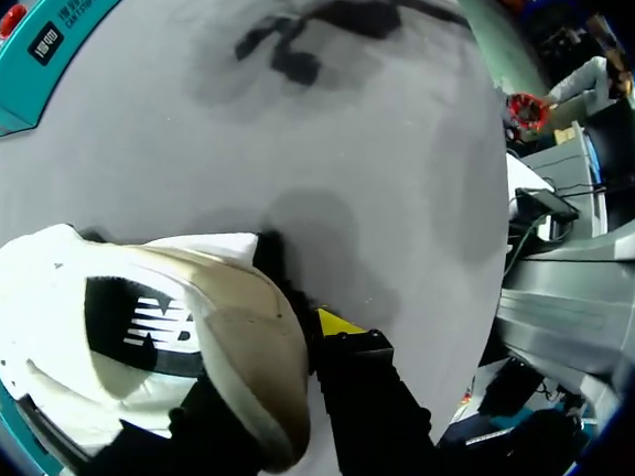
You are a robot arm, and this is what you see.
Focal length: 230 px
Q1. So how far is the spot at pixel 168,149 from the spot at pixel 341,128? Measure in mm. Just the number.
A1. 140

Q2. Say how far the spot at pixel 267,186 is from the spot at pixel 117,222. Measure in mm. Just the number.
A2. 133

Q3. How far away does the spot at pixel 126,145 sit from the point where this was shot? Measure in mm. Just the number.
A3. 140

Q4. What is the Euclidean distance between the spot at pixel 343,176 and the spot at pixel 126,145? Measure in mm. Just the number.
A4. 190

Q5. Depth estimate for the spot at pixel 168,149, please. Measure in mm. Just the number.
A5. 148

